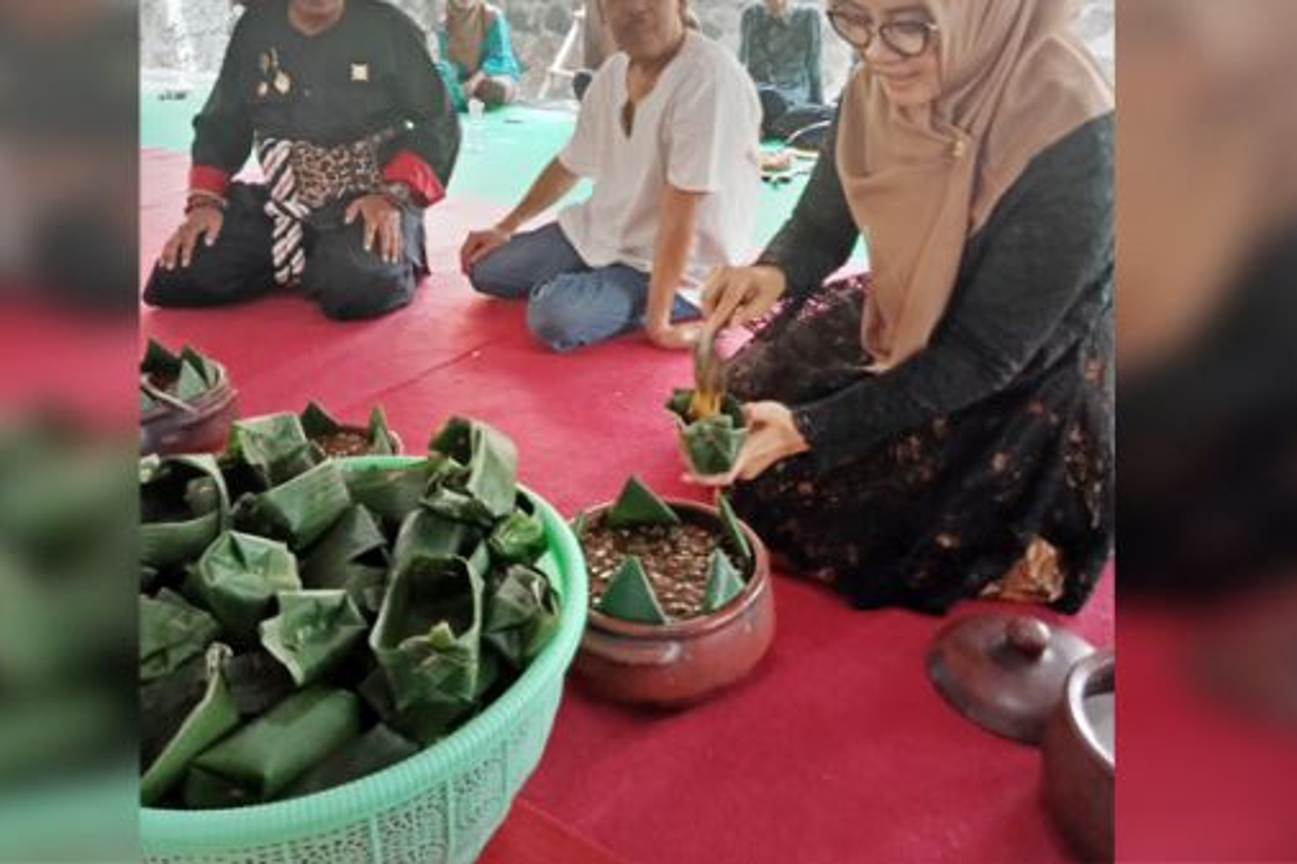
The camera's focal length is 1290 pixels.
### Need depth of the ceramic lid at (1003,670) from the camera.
1.46 meters

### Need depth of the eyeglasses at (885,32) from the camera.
1.52 meters

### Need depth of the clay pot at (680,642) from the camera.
1.46 meters

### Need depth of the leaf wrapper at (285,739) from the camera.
1.12 meters

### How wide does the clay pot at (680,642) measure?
0.24 meters

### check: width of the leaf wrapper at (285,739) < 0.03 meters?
no

